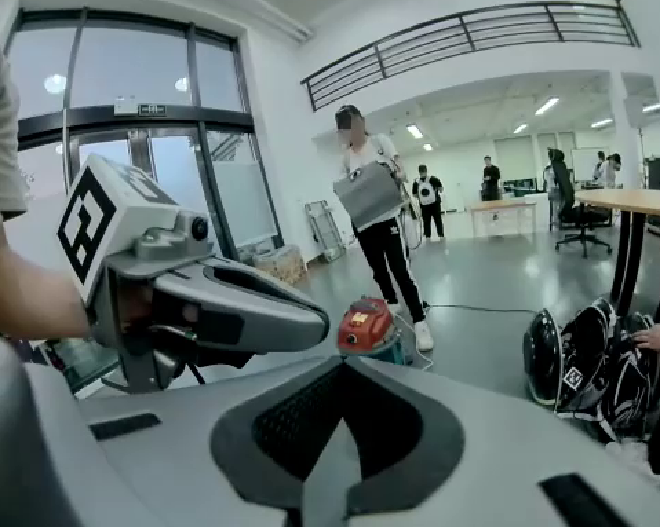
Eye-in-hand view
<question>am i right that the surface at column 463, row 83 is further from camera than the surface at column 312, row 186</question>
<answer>no</answer>
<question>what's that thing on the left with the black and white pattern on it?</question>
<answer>it's a white cube with a square black and white marker, mounted on a grey gripper device.</answer>
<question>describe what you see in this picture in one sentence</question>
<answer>a wide-angle view from a gripper camera shows a bright, open room with tall windows, a person holding a grey case-like object, a red machine on the floor and several people in the background.</answer>
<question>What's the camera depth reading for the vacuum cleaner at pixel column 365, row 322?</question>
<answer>approx. 0.89m</answer>
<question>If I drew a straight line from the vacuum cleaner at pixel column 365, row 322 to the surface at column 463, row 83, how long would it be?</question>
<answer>approx. 3.61m</answer>
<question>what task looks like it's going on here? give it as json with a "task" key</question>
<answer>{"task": "unclear; someone is holding a grey object near a red machine while a hand-held gripper with a marker cube is in view"}</answer>
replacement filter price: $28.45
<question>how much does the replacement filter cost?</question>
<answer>the replacement filter costs $28.45.</answer>
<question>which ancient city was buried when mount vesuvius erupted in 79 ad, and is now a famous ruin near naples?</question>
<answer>pompeii</answer>
